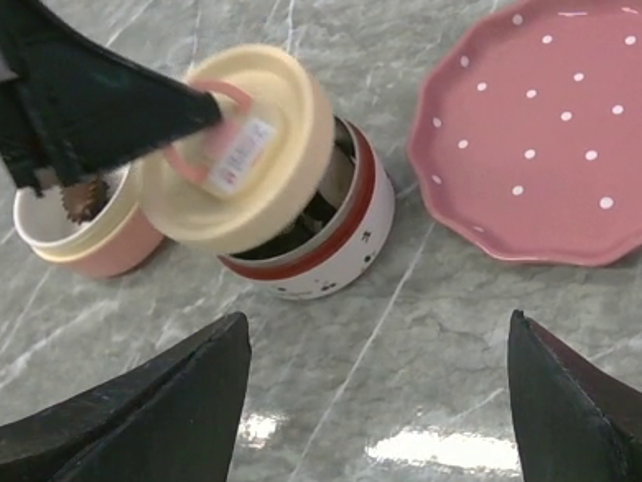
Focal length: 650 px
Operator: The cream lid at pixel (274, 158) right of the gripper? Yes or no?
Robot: no
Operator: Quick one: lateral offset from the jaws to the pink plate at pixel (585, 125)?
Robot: right by 11.3 cm
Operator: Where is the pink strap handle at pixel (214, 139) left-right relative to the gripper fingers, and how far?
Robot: left by 9.0 cm
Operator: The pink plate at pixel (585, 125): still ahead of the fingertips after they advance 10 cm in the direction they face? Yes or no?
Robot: yes
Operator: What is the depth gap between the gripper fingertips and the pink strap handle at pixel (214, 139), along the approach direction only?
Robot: 17.4 cm
